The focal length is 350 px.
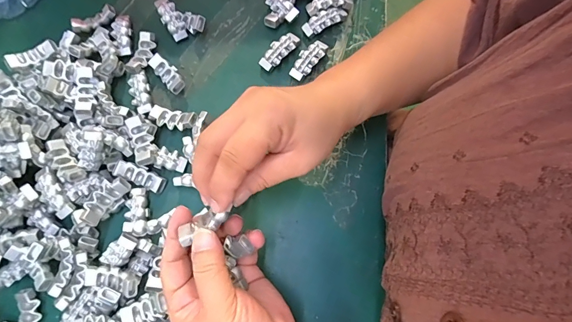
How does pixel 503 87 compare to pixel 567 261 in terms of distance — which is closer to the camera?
pixel 567 261

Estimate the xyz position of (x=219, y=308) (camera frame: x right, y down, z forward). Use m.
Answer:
(-0.041, 0.091, 0.215)

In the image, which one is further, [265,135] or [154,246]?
[154,246]

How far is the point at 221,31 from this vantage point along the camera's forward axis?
0.373m

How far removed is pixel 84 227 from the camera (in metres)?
0.308

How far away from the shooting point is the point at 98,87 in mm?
330

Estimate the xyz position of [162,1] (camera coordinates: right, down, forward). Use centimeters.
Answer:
(-13.1, -16.9, 36.0)

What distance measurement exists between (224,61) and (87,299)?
0.258 meters

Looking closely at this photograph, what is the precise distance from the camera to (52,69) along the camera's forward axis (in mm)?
332

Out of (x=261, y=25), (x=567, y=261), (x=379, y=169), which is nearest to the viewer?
(x=567, y=261)

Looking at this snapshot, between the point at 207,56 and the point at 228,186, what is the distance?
20.7 cm

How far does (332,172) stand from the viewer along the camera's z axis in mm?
331

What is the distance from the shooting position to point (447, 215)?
0.202 m

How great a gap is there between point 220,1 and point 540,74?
0.315 metres

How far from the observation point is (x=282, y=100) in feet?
0.709

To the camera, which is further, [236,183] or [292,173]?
[292,173]

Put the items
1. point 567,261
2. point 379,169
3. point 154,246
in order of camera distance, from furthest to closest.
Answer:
point 379,169 > point 154,246 > point 567,261

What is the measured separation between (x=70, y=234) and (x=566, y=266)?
0.353 m

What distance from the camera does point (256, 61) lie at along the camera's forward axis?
0.359m

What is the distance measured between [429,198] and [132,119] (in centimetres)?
26.1

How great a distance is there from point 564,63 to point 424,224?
0.109 meters

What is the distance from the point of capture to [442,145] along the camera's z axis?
21.9 cm

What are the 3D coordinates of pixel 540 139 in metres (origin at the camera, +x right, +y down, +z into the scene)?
(0.125, -0.011, 0.175)
